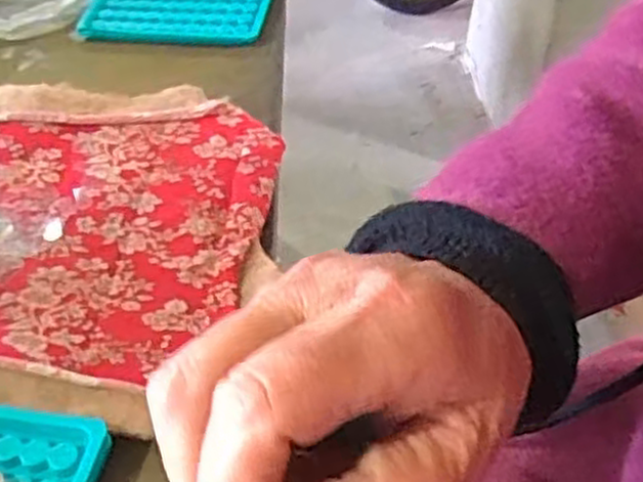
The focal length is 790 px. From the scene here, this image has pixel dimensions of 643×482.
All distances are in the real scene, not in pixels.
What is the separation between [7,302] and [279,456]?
23.2 centimetres

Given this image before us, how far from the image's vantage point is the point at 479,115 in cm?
163.5

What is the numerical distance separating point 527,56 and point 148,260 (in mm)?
1146

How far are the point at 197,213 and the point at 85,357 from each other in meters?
0.100

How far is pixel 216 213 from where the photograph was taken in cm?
40.3

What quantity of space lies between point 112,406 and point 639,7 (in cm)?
28.5

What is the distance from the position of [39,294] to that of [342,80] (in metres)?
1.374

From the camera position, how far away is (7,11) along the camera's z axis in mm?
560

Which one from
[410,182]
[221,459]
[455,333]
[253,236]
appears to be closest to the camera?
[221,459]

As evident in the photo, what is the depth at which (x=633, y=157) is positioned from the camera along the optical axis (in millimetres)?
292

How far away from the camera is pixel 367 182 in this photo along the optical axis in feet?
4.877

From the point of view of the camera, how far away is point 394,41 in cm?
177.0

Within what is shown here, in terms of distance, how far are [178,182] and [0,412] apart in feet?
0.516

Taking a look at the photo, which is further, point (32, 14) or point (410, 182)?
point (410, 182)

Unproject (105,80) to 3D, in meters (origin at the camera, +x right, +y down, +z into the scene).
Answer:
(-0.140, -0.104, 0.502)

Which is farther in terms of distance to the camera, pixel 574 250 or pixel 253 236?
pixel 253 236

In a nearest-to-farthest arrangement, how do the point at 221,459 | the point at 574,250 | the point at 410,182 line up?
the point at 221,459 → the point at 574,250 → the point at 410,182

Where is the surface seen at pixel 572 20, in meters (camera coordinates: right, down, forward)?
(0.377, -0.333, 1.204)

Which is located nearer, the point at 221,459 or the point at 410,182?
the point at 221,459

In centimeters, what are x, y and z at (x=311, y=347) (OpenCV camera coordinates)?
(-0.3, 2.5, 18.9)

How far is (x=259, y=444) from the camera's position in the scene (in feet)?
0.590

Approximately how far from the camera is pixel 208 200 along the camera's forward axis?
411 millimetres

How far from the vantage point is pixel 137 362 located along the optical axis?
0.334 metres
